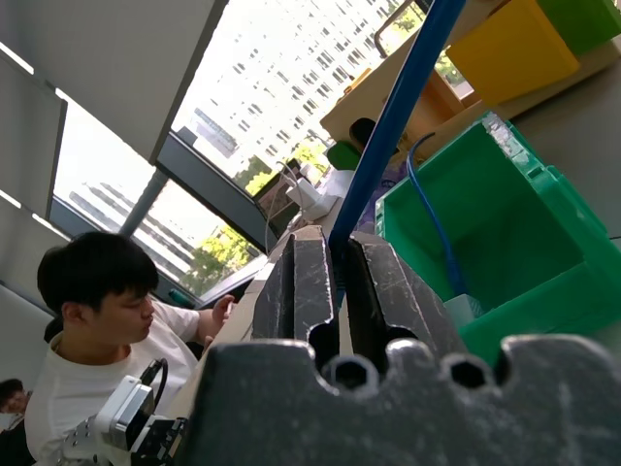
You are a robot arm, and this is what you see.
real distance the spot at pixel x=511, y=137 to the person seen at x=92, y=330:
0.805 metres
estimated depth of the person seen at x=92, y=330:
0.765 metres
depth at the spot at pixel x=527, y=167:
0.217 metres
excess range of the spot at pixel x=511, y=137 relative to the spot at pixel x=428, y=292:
0.179 metres
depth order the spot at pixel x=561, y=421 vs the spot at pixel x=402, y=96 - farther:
The spot at pixel x=402, y=96
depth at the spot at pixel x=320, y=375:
0.063 metres
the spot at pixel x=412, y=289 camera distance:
0.075 metres
